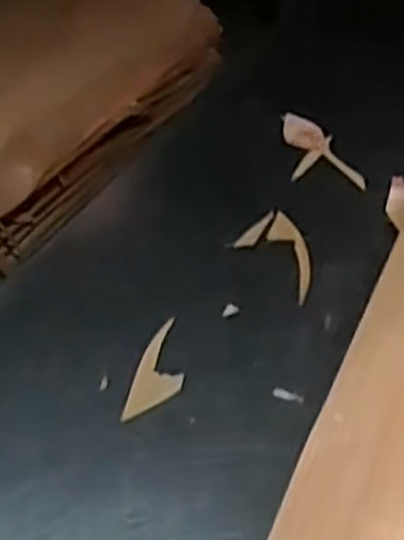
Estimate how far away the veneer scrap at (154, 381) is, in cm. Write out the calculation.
Edges: (172, 317), (136, 416)
True size ≈ 11.7 cm
Size in pixels = √((172 - 136)² + (416 - 317)²) = 105 px
Focal length ≈ 850 px
Distance = focal length · true size / size in pixels = 850 · 11.7 / 105 = 94.7 cm
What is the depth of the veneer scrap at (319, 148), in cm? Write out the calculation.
Edges: (291, 180), (364, 180)
True size ≈ 12.0 cm
Size in pixels = 364 - 291 = 73 px
Distance = focal length · true size / size in pixels = 850 · 12.0 / 73 = 139.7 cm
